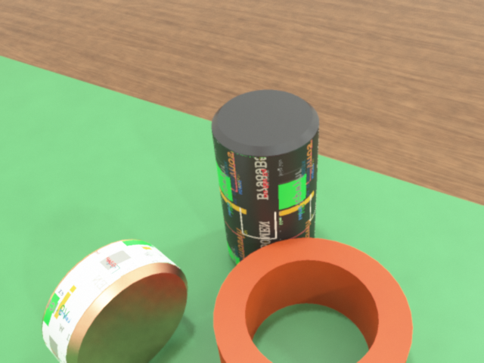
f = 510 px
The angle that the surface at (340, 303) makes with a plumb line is 0°.
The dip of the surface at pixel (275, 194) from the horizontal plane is 90°.
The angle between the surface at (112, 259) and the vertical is 80°.
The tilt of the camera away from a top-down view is 47°.
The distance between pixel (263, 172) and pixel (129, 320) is 11.4 cm.
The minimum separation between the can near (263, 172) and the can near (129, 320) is 4.8 cm.
